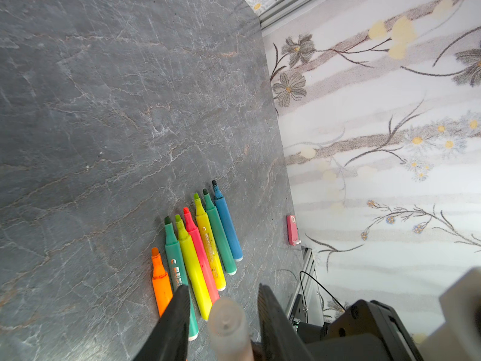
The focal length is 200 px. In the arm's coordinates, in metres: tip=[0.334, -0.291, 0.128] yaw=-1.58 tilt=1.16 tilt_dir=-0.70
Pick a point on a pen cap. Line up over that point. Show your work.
Pen cap: at (233, 345)
Spot straight below the gripper: (98, 277)
Gap right in the image ≈ -0.008 m, after correcting for the viewing angle (in raw pixels, the point is right of the landing spot)
Gap up in the image ≈ -0.014 m
Image right, in the arm's axes = (cos(yaw), sin(yaw)) = (cos(-1.58), sin(-1.58)) = (-0.009, -1.000)
Image up, in the arm's axes = (-sin(yaw), cos(yaw)) = (1.000, -0.009)
Move = gap right * image right + gap up * image up = -0.008 * (-0.009, -1.000) + (-0.014) * (1.000, -0.009) = (-0.014, 0.008) m
Goal = tip + move = (0.334, -0.291) + (-0.014, 0.008) = (0.320, -0.283) m
Length of the move = sqrt((-0.014)^2 + 0.008^2) = 0.016 m
Lined up before the move (within 0.02 m)? 0.016 < 0.02, so yes
